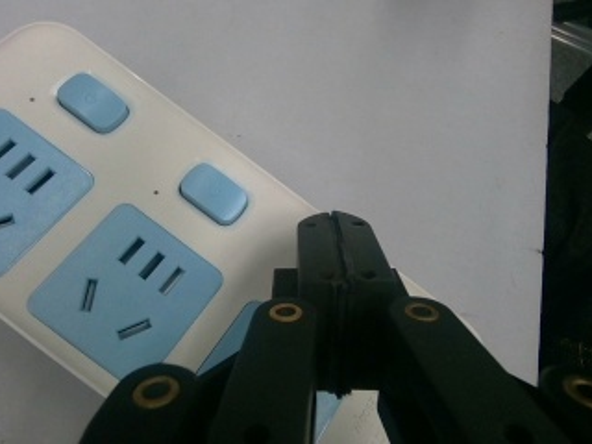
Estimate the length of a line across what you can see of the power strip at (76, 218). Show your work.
Real span ~ 7.0 cm
Edge pixels: (2, 317), (166, 98)
Span in the image = sqrt((166 - 2)**2 + (317 - 98)**2) = 274 px
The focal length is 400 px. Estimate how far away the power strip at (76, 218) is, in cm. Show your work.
Depth = focal length * real span / span in the image = 400 * 7.0 / 274 = 10.2 cm
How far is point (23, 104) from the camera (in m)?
0.107
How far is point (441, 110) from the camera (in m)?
0.174
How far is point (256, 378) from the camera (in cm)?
5.5
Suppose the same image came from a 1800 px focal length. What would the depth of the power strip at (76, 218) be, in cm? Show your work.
Depth = focal length * real span / span in the image = 1800 * 7.0 / 274 = 46.0 cm
